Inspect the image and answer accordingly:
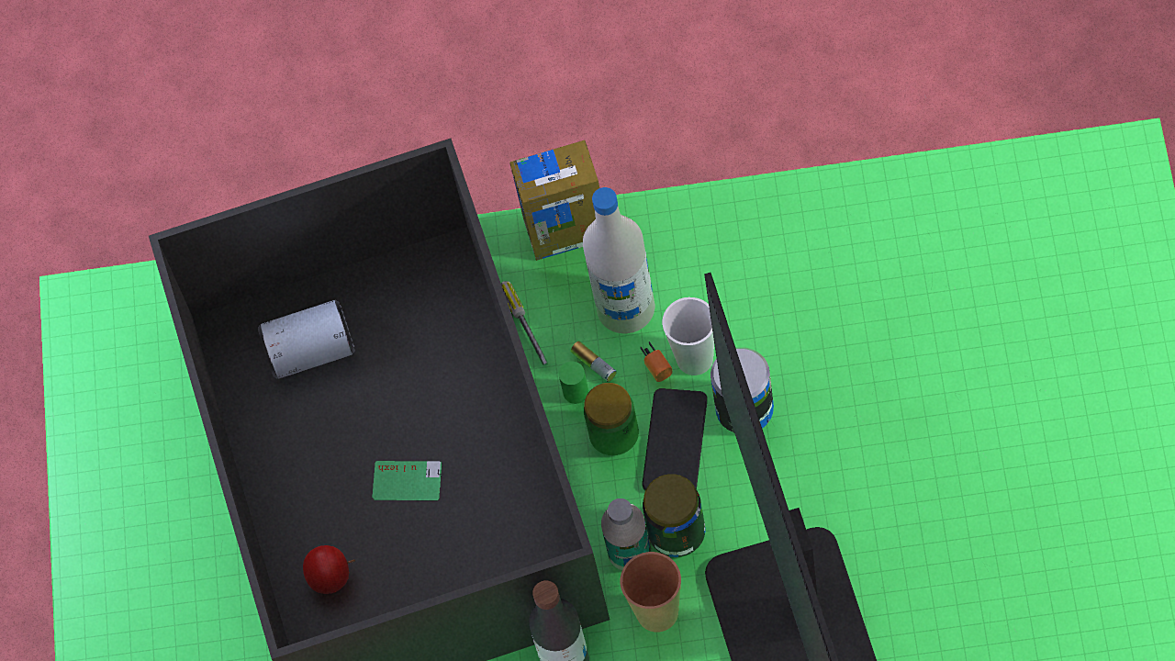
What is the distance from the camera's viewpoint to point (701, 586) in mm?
4298

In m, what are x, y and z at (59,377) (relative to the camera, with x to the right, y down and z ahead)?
(-0.690, 0.062, 4.512)

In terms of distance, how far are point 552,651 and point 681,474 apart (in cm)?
32.9

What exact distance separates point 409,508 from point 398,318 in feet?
0.89

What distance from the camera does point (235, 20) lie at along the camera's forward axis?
18.078ft

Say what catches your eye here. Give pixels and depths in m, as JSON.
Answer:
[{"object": "card", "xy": [407, 480], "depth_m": 4.395}, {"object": "battery", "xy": [593, 361], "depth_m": 4.428}]

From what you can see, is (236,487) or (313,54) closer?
(236,487)

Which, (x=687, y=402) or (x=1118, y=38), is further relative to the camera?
(x=1118, y=38)

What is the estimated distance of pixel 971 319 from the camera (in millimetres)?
4422

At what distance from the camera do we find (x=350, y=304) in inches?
177.75

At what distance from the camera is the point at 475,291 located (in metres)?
4.50

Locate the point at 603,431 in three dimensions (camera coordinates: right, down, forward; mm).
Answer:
(20, 126, 4318)

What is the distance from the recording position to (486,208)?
531.7 centimetres

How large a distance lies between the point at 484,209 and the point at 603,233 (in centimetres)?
107.4

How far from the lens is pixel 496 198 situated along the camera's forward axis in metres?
5.32

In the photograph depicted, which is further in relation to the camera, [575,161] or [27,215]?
[27,215]

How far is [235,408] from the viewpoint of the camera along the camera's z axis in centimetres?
446.5

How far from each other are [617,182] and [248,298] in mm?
943
